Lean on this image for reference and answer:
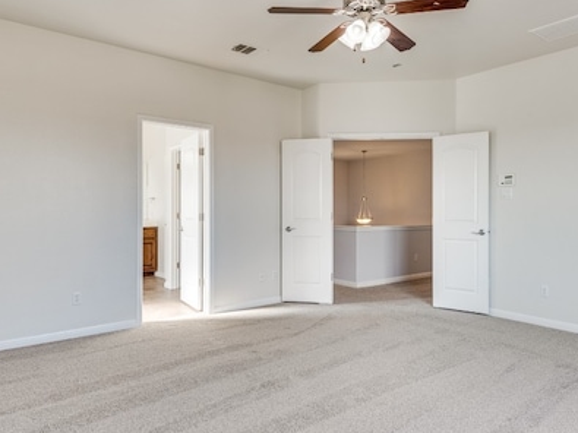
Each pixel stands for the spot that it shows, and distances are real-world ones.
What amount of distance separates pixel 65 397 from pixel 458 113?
4.73 metres

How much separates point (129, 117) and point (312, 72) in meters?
2.03

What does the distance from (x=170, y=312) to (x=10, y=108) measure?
103 inches

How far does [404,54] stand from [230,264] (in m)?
2.95

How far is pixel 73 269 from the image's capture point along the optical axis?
4.06m

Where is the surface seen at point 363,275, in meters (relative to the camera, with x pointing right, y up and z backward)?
(1.15, -0.90, -6.62)

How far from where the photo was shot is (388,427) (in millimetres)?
2377

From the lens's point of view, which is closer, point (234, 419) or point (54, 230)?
point (234, 419)

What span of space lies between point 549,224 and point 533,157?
71cm

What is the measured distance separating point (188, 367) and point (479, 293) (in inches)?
129

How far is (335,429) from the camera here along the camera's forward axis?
2.37 m

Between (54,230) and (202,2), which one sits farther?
(54,230)

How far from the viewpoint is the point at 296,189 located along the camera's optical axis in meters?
5.44

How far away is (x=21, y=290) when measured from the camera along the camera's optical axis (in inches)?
150

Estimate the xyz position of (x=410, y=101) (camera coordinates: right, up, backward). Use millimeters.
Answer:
(1473, 1391, -5189)

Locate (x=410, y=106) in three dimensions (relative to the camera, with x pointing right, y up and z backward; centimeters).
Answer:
(147, 134, -519)

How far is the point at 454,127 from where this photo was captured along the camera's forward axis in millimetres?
5103

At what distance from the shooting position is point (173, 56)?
4.49 m

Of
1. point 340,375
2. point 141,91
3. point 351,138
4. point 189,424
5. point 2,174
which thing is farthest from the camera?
point 351,138

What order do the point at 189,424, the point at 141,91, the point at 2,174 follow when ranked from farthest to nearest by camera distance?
1. the point at 141,91
2. the point at 2,174
3. the point at 189,424

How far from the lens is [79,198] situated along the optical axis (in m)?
4.09

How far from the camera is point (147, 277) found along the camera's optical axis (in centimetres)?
743

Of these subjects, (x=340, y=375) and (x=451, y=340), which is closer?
(x=340, y=375)
